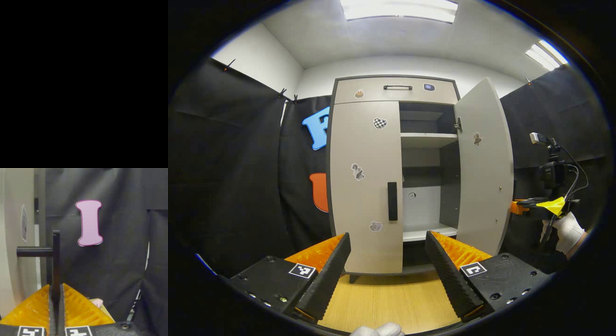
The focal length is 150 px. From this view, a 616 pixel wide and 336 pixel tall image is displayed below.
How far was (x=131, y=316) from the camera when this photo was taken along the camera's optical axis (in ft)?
2.771

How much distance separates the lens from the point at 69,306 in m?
0.107

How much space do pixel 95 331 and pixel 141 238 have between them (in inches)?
29.10

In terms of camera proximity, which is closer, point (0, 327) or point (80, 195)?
point (0, 327)

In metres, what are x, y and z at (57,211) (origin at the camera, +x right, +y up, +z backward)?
(-0.105, 0.181, -0.562)

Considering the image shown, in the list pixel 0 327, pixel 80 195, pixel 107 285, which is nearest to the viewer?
pixel 0 327

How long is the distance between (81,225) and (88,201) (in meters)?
0.118

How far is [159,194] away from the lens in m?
0.583

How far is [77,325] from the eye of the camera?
86 mm

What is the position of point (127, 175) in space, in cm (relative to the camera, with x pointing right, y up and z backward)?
(23.9, 40.9, -62.3)

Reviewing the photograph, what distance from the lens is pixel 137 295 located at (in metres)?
0.814

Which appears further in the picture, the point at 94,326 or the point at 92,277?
the point at 92,277

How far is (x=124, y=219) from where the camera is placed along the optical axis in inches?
27.20

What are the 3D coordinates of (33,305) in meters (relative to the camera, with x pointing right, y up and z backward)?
(-0.037, -0.049, -0.105)

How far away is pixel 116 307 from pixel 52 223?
636 millimetres

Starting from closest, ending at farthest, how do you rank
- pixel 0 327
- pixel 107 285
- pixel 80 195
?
pixel 0 327
pixel 80 195
pixel 107 285

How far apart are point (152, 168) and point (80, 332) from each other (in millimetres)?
767

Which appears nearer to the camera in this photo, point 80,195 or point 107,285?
point 80,195

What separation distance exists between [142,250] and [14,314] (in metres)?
0.765

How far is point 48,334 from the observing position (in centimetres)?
7.4

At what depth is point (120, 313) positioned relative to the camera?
2.675 ft

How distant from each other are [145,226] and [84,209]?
34.9 cm

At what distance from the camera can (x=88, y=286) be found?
755mm
